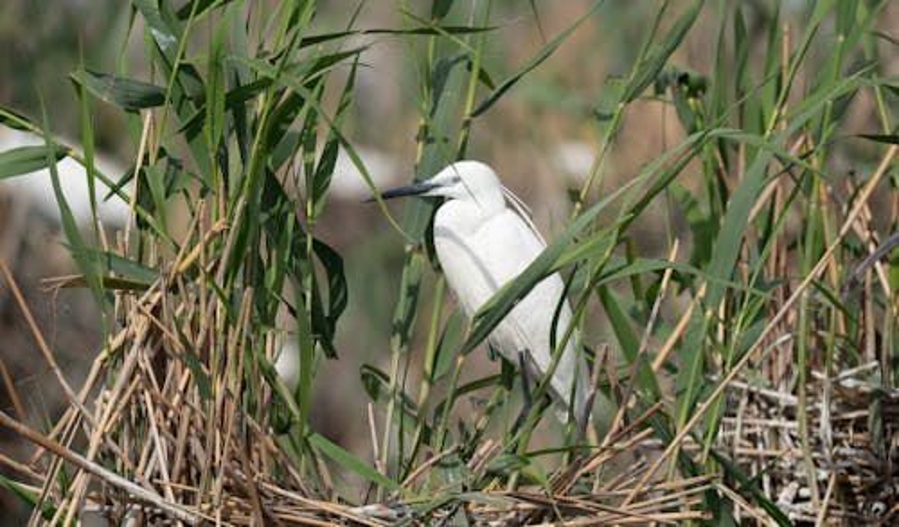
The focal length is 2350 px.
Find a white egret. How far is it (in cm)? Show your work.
Pixel: (497, 261)
Endpoints: (443, 169), (585, 418)
Span in pixels = sqrt((585 - 443)**2 + (418 - 169)**2) = 287 px
Physical span ~ 35.0 cm
Distance = focal length * physical span / span in pixels = 2350 * 35.0 / 287 = 286.6 cm
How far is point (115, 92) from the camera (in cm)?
230.3
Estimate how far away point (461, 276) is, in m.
2.761
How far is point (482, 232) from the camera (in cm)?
289.6
